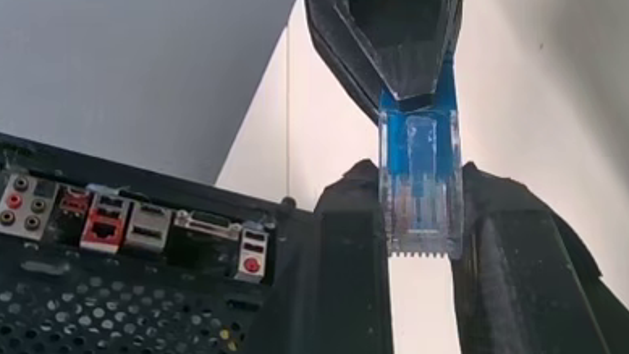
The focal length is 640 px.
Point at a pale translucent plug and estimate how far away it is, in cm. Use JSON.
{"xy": [422, 177], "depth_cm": 8.8}
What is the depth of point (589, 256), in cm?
7.6
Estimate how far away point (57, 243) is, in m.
0.30
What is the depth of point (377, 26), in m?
0.09
